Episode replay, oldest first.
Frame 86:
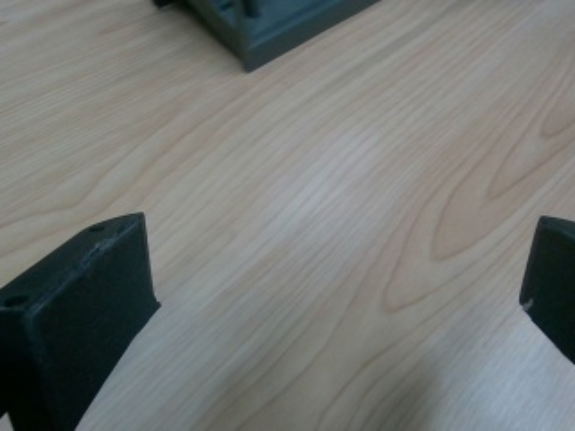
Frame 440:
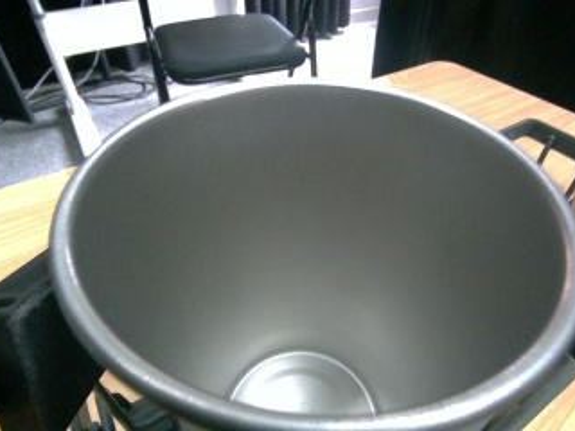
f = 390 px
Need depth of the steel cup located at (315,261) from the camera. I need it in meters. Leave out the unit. 0.106
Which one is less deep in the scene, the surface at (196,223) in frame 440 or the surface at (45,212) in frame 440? surface at (196,223) in frame 440
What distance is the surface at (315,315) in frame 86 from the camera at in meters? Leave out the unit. 0.131
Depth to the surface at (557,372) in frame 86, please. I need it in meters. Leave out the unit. 0.118
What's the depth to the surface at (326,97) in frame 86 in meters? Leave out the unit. 0.193
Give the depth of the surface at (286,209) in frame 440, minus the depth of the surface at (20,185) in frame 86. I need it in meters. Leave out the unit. -0.065
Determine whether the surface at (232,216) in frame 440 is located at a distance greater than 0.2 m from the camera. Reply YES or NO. NO
